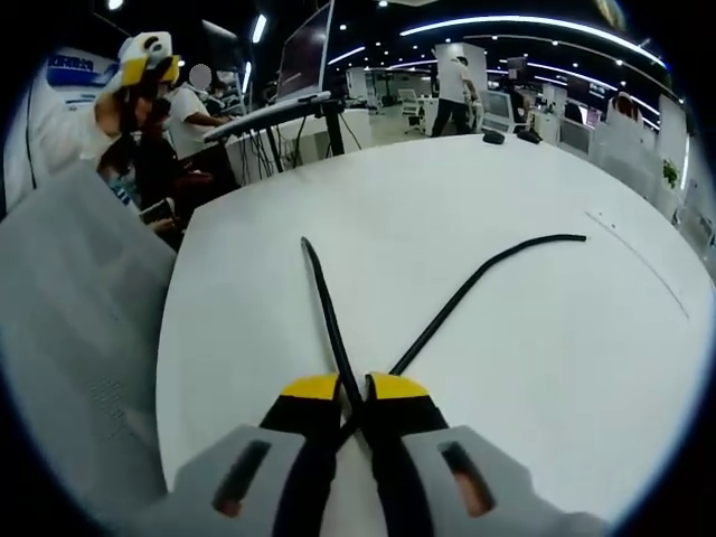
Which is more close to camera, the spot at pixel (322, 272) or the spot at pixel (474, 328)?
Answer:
The spot at pixel (474, 328)
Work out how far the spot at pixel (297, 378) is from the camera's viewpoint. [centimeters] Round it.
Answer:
About 13 centimetres
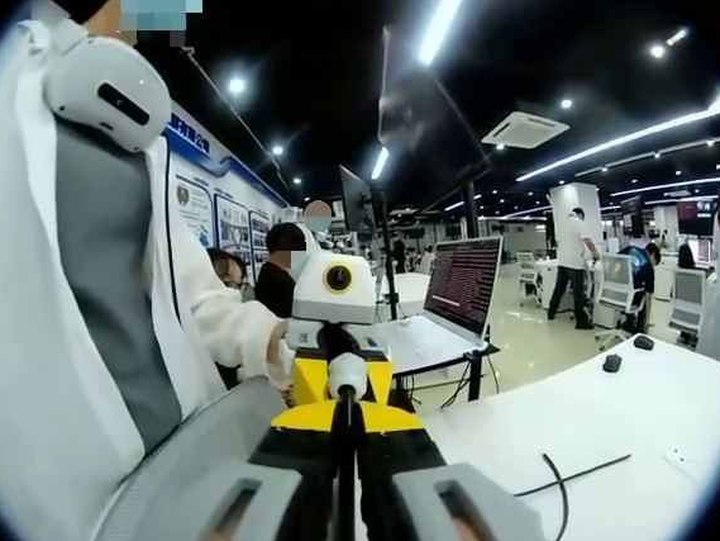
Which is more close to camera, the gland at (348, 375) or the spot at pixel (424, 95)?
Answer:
The gland at (348, 375)
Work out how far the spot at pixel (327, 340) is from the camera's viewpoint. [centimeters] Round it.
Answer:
About 23 centimetres
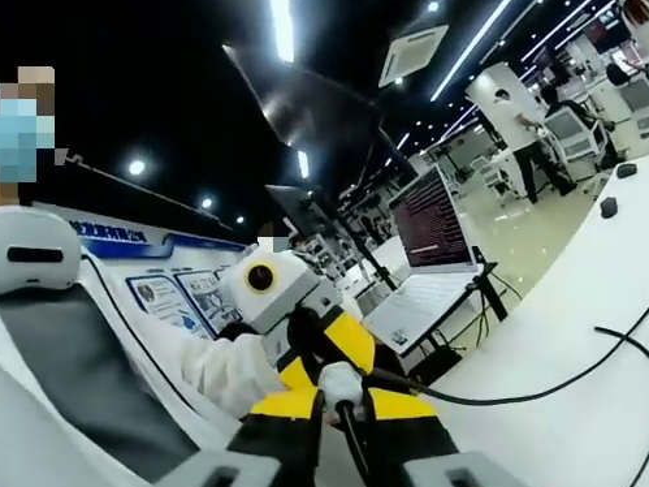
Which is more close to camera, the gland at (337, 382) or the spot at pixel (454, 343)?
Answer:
The gland at (337, 382)
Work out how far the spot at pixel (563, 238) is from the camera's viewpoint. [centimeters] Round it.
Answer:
About 179 centimetres
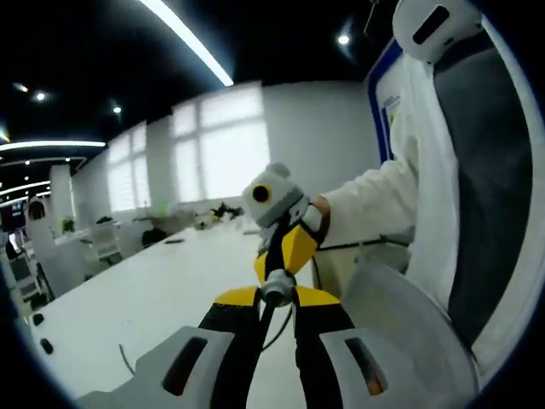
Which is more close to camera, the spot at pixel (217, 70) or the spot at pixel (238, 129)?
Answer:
The spot at pixel (217, 70)
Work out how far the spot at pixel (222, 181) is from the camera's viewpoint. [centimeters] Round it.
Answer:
About 257 centimetres
